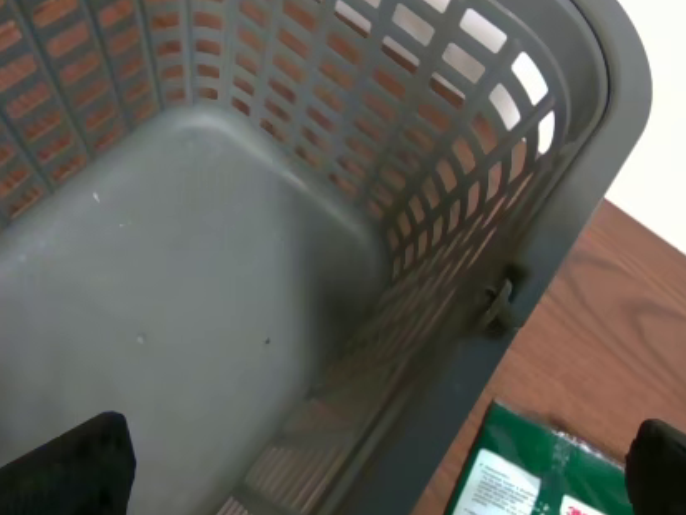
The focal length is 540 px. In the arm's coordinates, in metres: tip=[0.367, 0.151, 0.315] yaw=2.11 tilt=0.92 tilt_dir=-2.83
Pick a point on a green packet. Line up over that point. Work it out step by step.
Green packet: pixel (539, 505)
Going straight down, the gripper lands at: (254, 488)
Error right in the image ≈ 0.208 m
Error up in the image ≈ -0.009 m
Image right, in the arm's axes = (cos(yaw), sin(yaw)) = (cos(2.11), sin(2.11)) = (-0.513, 0.858)
Image up, in the arm's axes = (-sin(yaw), cos(yaw)) = (-0.858, -0.513)
Move = error right × image right + error up × image up = 0.208 × (-0.513, 0.858) + (-0.009) × (-0.858, -0.513) = (-0.099, 0.183) m
Goal = tip + move = (0.367, 0.151) + (-0.099, 0.183) = (0.268, 0.334) m
Distance to move = √((-0.099)² + 0.183²) = 0.208 m
Lined up before the move (within 0.02 m)? 0.208 ≥ 0.02, so no
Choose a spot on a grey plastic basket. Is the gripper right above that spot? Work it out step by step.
Grey plastic basket: pixel (309, 223)
Going straight down, the gripper lands at: (254, 488)
Error right in the image ≈ 0.024 m
Error up in the image ≈ 0.201 m
Image right, in the arm's axes = (cos(yaw), sin(yaw)) = (cos(2.11), sin(2.11)) = (-0.513, 0.858)
Image up, in the arm's axes = (-sin(yaw), cos(yaw)) = (-0.858, -0.513)
Move = error right × image right + error up × image up = 0.024 × (-0.513, 0.858) + 0.201 × (-0.858, -0.513) = (-0.185, -0.083) m
Goal = tip + move = (0.367, 0.151) + (-0.185, -0.083) = (0.182, 0.068) m
Distance to move = √((-0.185)² + (-0.083)²) = 0.203 m
Lined up (within 0.02 m)? 0.203 ≥ 0.02, so no
